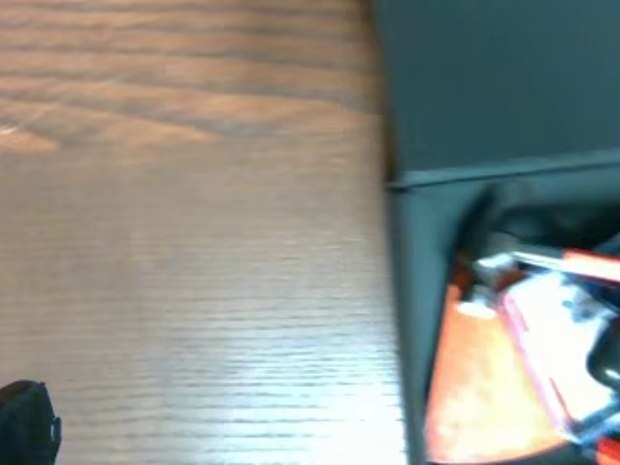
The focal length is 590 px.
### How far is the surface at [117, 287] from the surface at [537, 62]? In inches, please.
Approx. 8.3 inches.

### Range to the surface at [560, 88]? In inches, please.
Approx. 8.1 inches.

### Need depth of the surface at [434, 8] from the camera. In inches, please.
Approx. 8.7 inches.

